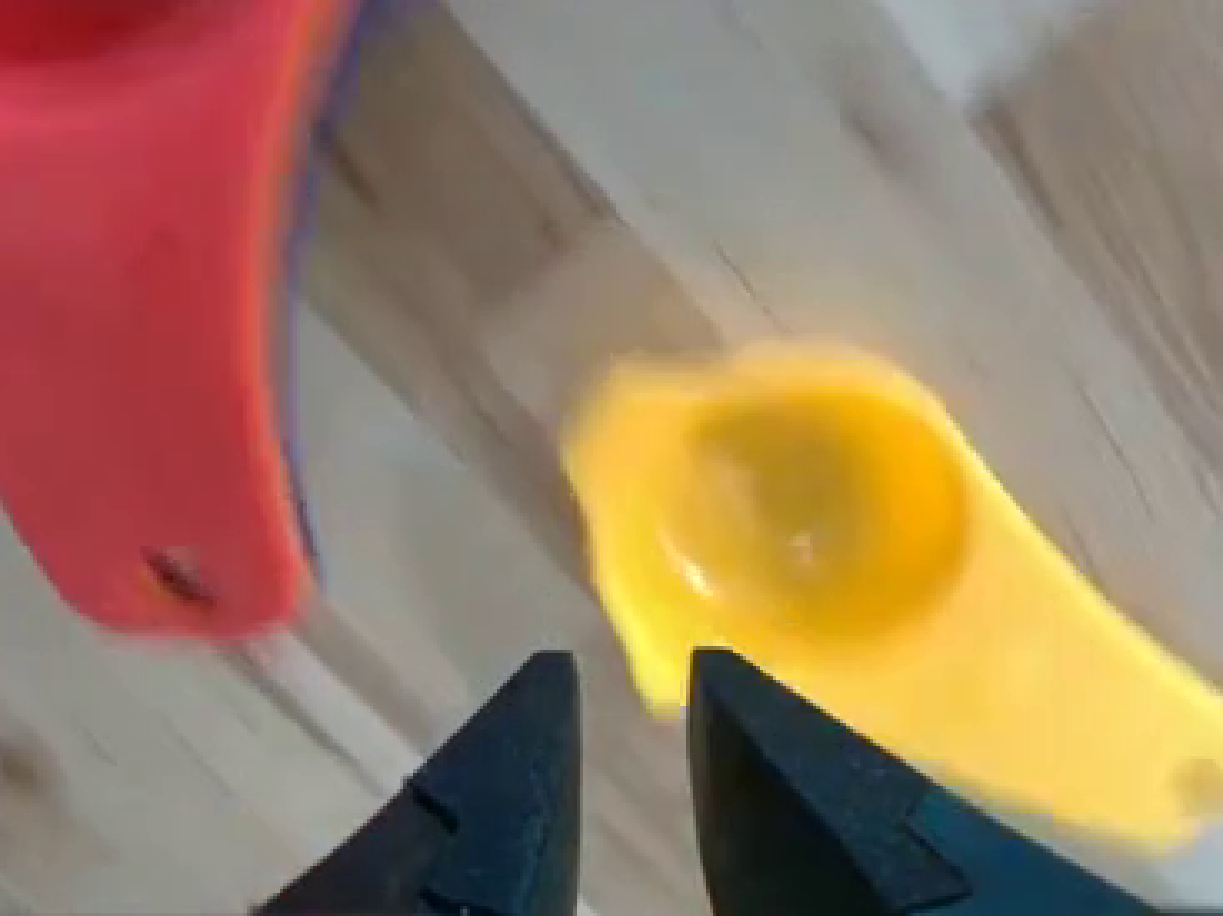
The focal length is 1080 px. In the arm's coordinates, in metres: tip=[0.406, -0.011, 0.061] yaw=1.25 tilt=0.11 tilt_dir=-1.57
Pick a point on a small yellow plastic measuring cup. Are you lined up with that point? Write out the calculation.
Small yellow plastic measuring cup: pixel (811, 537)
Going straight down, the gripper lands at: (652, 508)
Error right in the image ≈ 0.024 m
Error up in the image ≈ -0.008 m
Image right, in the arm's axes = (cos(yaw), sin(yaw)) = (cos(1.25), sin(1.25)) = (0.315, 0.949)
Image up, in the arm's axes = (-sin(yaw), cos(yaw)) = (-0.949, 0.315)
Move = error right × image right + error up × image up = 0.024 × (0.315, 0.949) + (-0.008) × (-0.949, 0.315) = (0.015, 0.020) m
New position = tip + move = (0.406, -0.011) + (0.015, 0.020) = (0.421, 0.009) m
Distance to move = √(0.015² + 0.020²) = 0.025 m
Lined up (within 0.02 m)? 0.025 ≥ 0.02, so no
